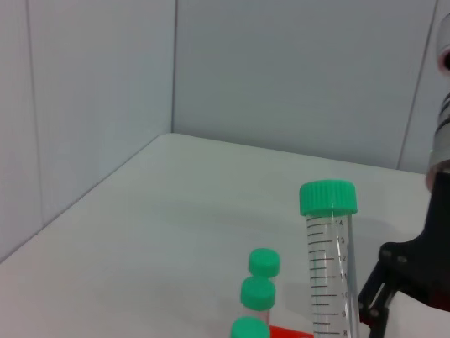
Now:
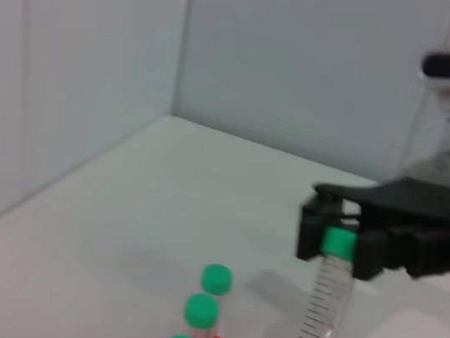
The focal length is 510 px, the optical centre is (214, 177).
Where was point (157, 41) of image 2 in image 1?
[148, 58]
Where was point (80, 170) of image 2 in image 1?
[90, 193]
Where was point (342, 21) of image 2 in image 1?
[326, 14]
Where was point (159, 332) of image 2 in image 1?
[204, 335]
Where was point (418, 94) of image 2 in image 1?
[411, 74]
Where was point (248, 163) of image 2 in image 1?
[254, 166]
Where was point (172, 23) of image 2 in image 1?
[160, 39]
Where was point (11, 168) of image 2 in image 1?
[26, 195]
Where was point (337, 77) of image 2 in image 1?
[329, 70]
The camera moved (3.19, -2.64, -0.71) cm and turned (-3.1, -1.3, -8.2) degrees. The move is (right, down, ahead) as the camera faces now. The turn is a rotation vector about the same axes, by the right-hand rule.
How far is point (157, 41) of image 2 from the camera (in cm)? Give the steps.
In image 1: (148, 58)
Lens distortion: small
Without the rotation = (148, 58) rotated by (3.1, 1.3, 8.2) degrees = (179, 21)
Shift in x = 179 - 157 = 22 px
Pixels from centre = 179 - 214 = -35 px
Depth = (focal length · move right - pixels from centre · move ahead) / shift = (510 · 3.19 - (-35) · (-0.71)) / 22 = (1626.9 - 24.85) / 22 = 1602.05 / 22 = 72.8 cm
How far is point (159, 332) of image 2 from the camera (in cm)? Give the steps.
In image 1: (204, 335)
Lens distortion: small
Without the rotation = (204, 335) rotated by (3.1, 1.3, 8.2) degrees = (195, 303)
Shift in x = 195 - 159 = 36 px
Pixels from centre = 195 - 214 = -19 px
Depth = (focal length · move right - pixels from centre · move ahead) / shift = (510 · 3.19 - (-19) · (-0.71)) / 36 = (1626.9 - 13.49) / 36 = 1613.41 / 36 = 44.8 cm
